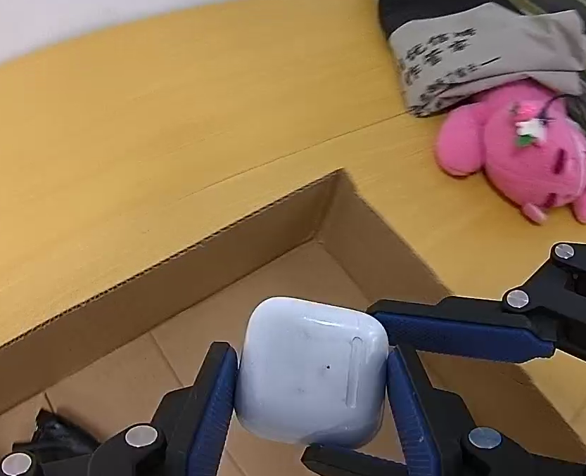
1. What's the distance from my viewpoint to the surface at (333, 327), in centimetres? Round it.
11 cm.
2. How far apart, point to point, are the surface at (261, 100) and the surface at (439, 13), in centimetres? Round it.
Approximately 34 cm.
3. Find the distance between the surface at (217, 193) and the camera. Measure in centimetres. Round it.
It's about 41 cm away.
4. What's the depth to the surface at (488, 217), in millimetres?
The depth is 444 mm.
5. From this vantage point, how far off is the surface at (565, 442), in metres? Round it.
That's 0.23 m.
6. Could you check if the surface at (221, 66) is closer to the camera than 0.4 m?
no
